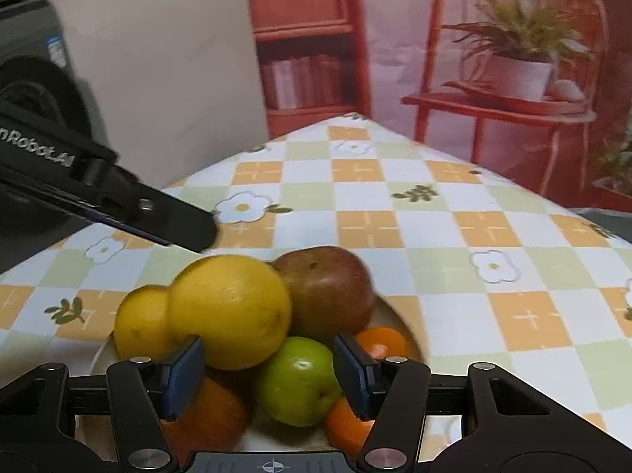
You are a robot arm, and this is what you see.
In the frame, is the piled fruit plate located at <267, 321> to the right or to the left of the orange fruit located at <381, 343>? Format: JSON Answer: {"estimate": "left"}
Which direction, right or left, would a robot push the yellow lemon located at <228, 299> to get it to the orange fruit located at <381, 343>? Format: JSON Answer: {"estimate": "right"}
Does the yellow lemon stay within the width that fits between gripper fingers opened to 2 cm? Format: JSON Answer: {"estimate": false}
